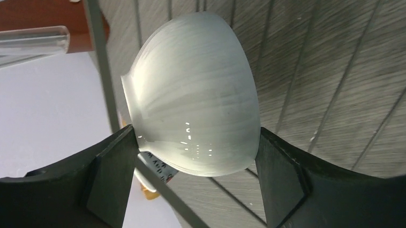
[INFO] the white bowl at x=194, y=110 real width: 7.1 centimeters.
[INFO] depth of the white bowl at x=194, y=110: 11.3 centimeters.
